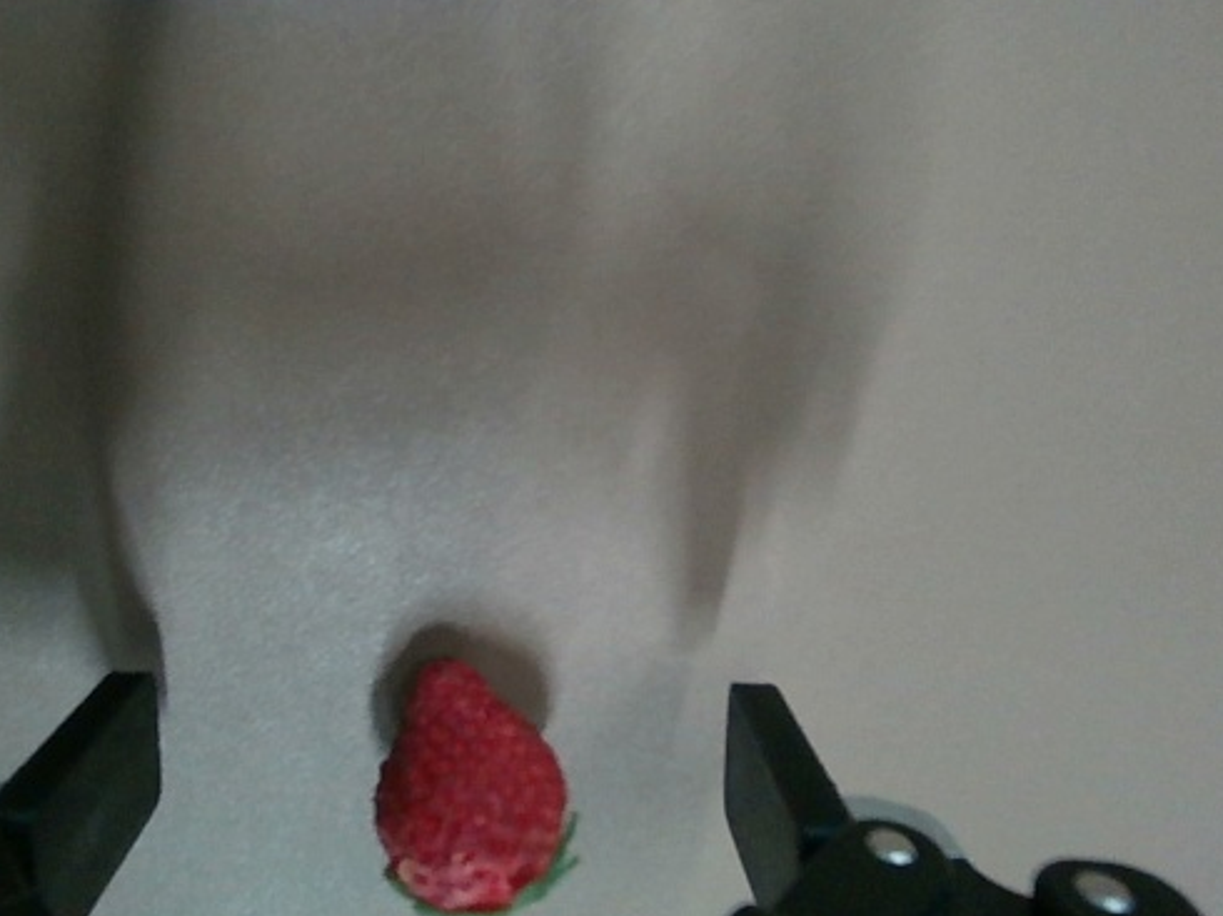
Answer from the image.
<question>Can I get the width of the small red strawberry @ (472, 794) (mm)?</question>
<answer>28 millimeters</answer>
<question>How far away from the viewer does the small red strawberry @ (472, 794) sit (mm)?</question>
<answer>137 millimeters</answer>
